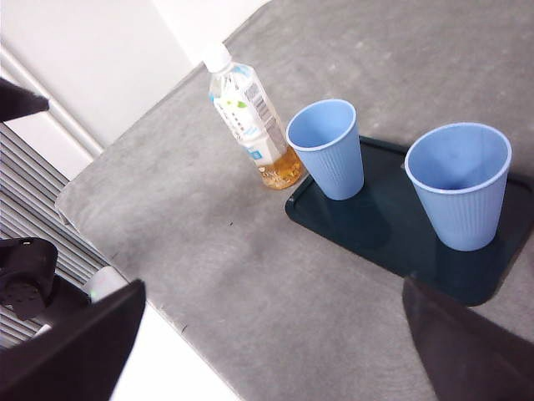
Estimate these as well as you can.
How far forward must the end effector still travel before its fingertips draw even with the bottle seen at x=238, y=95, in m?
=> 0.363 metres.
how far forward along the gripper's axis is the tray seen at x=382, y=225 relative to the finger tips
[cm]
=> 29.3 centimetres.
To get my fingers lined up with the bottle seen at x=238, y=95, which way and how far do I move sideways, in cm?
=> Left by 4.3 centimetres.
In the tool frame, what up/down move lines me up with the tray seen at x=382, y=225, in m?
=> Down by 0.114 metres.
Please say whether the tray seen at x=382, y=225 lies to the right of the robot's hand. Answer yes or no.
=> Yes.
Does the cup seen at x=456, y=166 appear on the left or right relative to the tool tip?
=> Right.
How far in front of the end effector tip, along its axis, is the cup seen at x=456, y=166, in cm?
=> 25.7 centimetres.
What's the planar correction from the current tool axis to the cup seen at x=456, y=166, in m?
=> Right by 0.181 metres, then down by 0.033 metres.
